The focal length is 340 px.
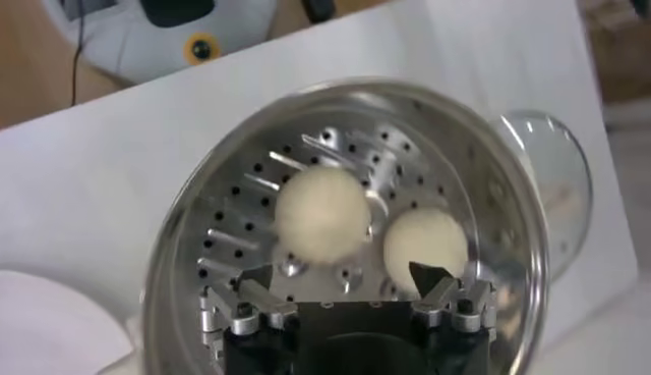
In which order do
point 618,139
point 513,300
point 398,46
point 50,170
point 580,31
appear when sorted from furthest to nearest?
point 618,139
point 580,31
point 398,46
point 50,170
point 513,300

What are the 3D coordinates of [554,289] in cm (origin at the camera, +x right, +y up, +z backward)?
(38.3, -16.2, -56.1)

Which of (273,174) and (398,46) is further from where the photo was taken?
(398,46)

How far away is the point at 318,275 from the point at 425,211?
110 millimetres

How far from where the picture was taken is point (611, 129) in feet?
4.03

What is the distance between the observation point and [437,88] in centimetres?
49.2

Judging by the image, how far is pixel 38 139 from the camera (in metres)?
0.34

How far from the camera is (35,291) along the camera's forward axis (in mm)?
334

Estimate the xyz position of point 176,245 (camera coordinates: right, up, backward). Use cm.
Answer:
(-11.0, -3.7, -24.1)

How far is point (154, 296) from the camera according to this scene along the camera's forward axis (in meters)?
0.21

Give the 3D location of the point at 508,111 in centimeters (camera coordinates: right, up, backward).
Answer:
(28.5, 12.9, -52.7)

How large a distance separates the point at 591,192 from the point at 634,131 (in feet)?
2.91

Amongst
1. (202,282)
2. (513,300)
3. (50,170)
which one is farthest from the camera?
(50,170)

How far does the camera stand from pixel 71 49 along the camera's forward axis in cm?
79.7

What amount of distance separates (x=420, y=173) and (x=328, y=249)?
125mm

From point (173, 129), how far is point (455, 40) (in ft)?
1.36

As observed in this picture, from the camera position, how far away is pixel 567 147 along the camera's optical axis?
0.56 meters

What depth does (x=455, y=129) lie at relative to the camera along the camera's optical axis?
0.27 m

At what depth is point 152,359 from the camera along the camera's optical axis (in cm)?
20.7

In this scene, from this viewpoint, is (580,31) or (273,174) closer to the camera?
(273,174)

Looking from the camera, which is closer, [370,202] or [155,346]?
[155,346]

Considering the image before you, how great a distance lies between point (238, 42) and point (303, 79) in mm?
543

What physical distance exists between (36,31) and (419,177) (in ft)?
3.94
